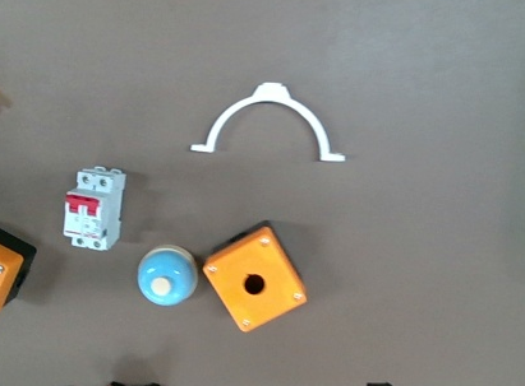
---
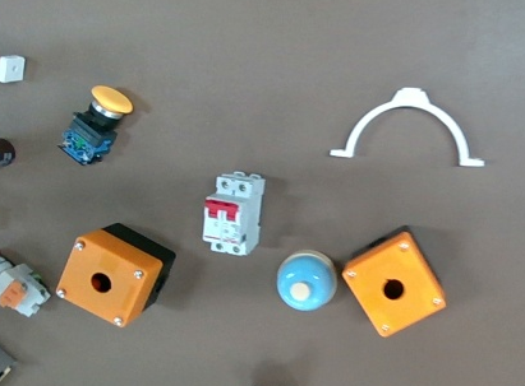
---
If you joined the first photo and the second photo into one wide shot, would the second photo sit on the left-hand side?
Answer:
yes
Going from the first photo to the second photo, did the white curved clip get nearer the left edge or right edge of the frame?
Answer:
right edge
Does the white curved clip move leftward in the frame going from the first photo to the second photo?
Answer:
no
